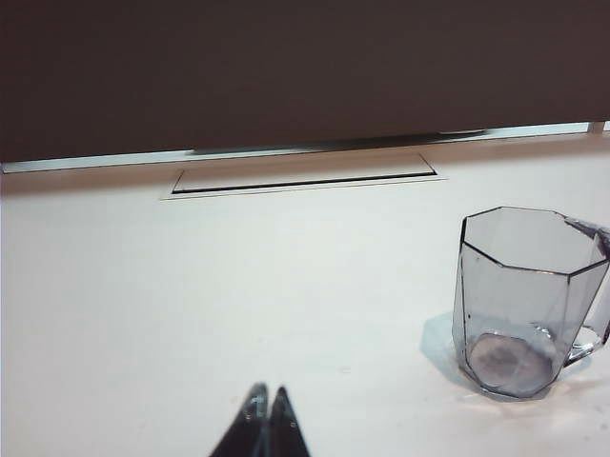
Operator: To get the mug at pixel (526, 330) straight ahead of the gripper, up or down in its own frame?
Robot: down
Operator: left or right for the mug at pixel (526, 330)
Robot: right
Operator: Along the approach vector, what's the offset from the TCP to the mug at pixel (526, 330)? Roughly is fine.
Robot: about 5 inches
